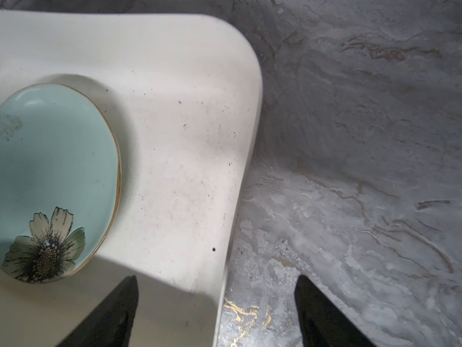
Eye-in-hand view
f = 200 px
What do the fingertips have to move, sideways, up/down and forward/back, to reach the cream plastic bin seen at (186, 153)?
0.027 meters left / 0.010 meters up / 0.131 meters forward
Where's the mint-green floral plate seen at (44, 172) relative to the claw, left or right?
Left
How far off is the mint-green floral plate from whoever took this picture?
Approximately 0.225 meters
